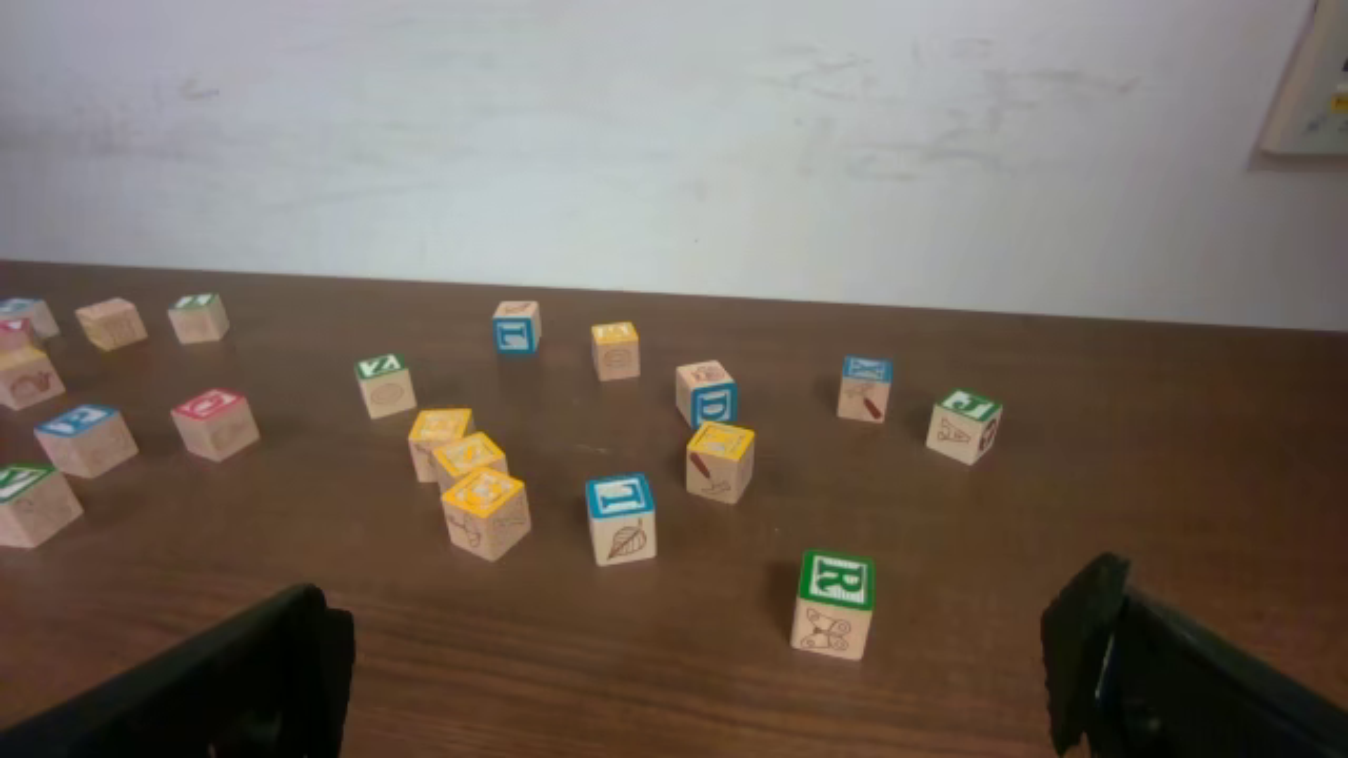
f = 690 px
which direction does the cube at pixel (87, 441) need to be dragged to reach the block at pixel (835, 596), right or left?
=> Right
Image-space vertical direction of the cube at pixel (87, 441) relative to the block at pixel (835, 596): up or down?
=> Up
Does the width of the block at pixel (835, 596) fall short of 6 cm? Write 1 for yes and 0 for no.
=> 1
